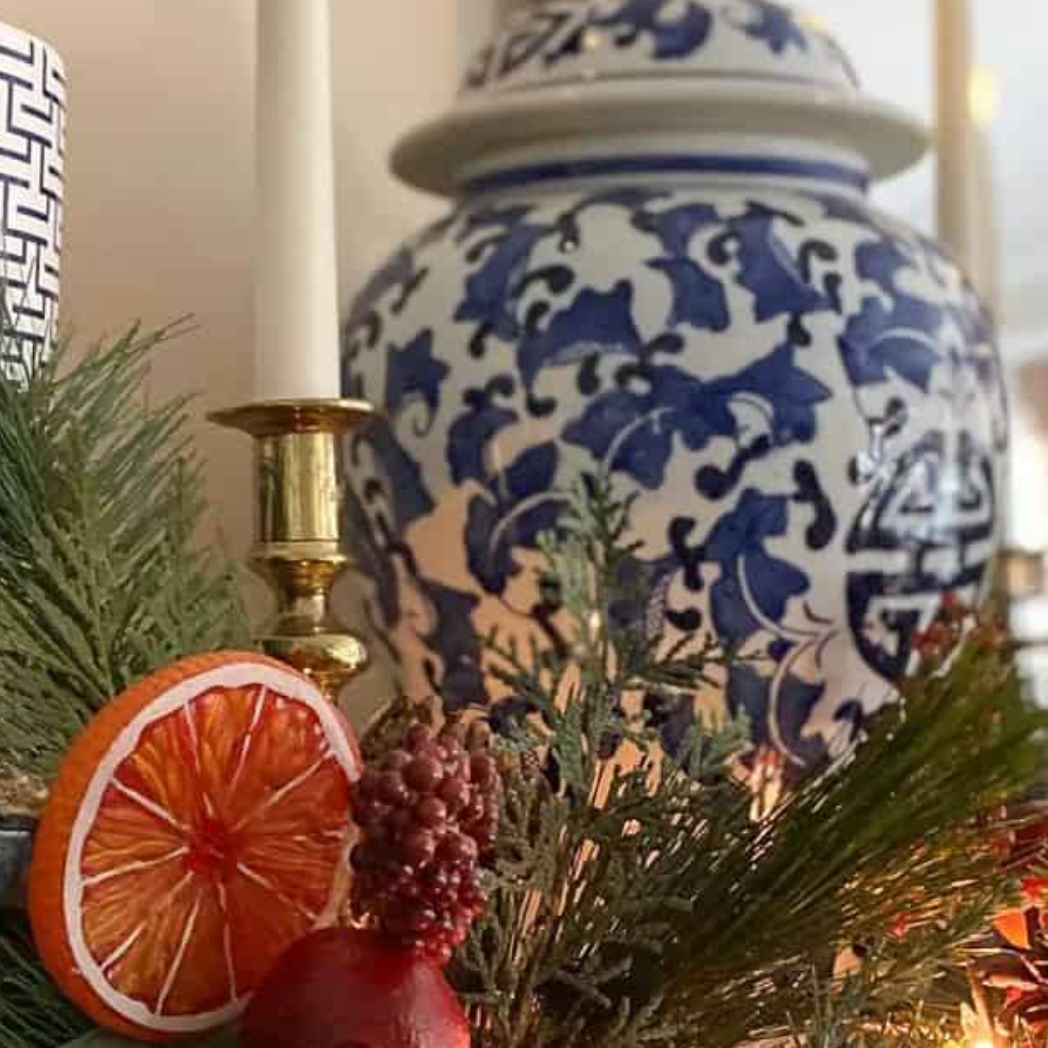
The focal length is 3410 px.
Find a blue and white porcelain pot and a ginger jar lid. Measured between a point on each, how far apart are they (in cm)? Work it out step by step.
Blue and white porcelain pot: pixel (676, 354), depth: about 95.9 cm
Ginger jar lid: pixel (662, 78), depth: about 101.0 cm
Offset in the image plane: about 8.4 cm
Depth offset = 101.0 - 95.9 = 5.1 cm
Straight-line distance = sqrt(offset in the image plane^2 + depth offset^2) = sqrt(8.4^2 + 5.1^2) = 9.8 cm
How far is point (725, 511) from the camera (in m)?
0.957
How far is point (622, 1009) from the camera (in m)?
0.776
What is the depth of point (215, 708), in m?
0.725
